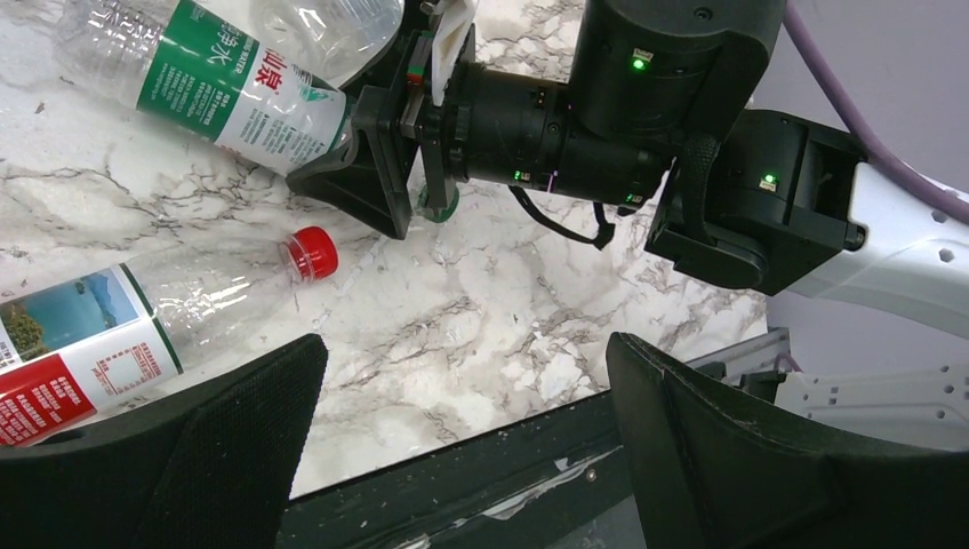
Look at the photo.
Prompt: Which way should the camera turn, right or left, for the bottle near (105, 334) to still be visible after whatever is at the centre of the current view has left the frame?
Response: Left

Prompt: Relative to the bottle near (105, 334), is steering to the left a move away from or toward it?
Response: Toward

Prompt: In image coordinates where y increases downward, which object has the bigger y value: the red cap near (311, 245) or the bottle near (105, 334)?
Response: The bottle

